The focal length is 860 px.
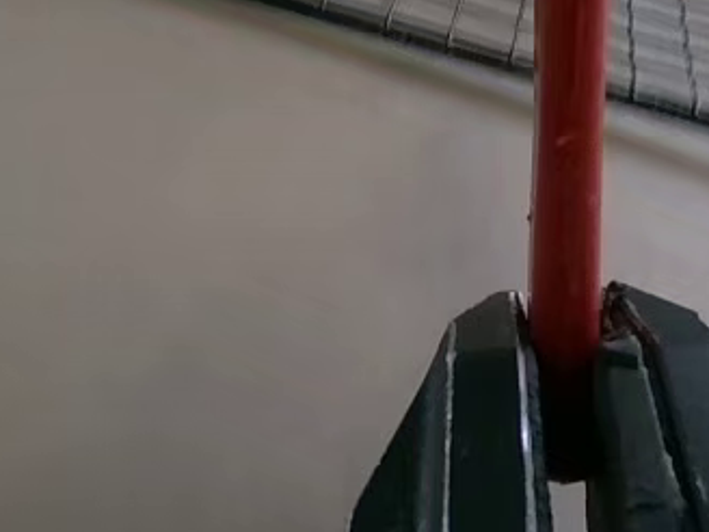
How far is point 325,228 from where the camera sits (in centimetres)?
13.8

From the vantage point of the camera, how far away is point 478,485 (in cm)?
6.5

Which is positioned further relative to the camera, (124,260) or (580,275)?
(124,260)

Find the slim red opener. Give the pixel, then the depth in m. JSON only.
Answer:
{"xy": [569, 46], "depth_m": 0.075}

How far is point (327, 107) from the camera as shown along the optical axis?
0.528ft

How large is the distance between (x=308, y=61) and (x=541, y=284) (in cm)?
10.2

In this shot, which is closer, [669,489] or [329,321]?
[669,489]

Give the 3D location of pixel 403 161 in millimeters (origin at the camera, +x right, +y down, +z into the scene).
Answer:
(9, -19, 154)

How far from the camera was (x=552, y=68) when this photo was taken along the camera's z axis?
0.077 metres

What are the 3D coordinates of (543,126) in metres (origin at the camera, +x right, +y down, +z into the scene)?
(0.018, -0.013, 0.078)

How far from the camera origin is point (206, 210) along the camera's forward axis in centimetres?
13.7

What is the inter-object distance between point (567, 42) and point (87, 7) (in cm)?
12.1

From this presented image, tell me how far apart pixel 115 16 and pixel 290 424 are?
9.8cm

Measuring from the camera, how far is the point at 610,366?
0.072m

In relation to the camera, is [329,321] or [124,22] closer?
[329,321]

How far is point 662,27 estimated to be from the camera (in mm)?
208

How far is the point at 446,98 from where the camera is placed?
0.170 metres

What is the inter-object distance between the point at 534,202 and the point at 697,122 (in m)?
0.117
